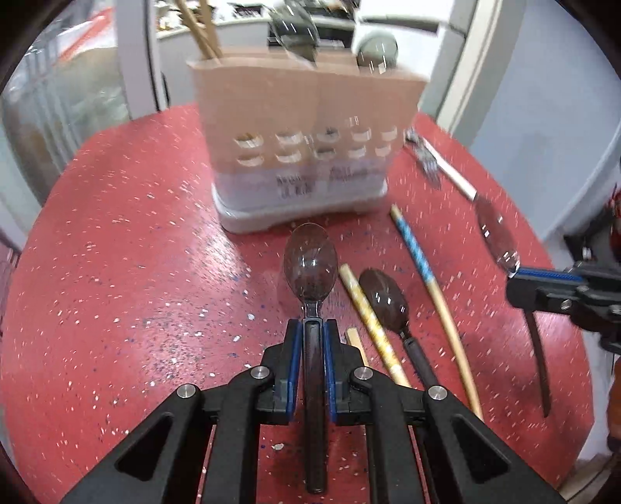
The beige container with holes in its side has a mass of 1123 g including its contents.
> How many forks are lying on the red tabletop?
Just one.
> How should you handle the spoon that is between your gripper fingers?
Grip it firmly by the handle and keep your fingers off the bowl.
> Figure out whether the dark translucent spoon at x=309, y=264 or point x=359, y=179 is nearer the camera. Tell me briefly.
The dark translucent spoon at x=309, y=264 is nearer the lens.
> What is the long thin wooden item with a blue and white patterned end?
It is a chopstick.
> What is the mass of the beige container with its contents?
1123 g
